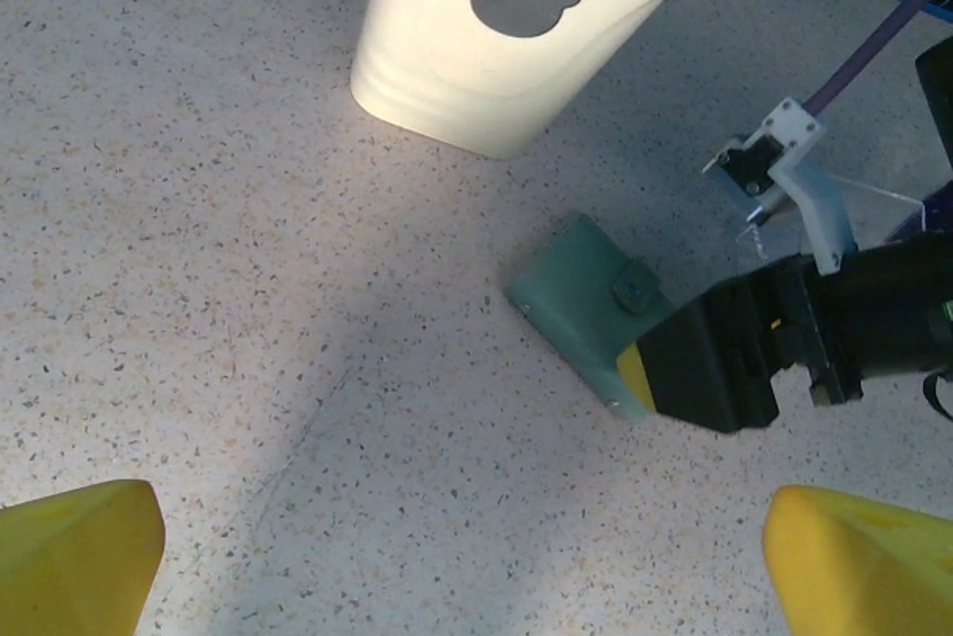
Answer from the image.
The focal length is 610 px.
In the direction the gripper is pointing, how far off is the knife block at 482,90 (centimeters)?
Roughly 26.4 cm
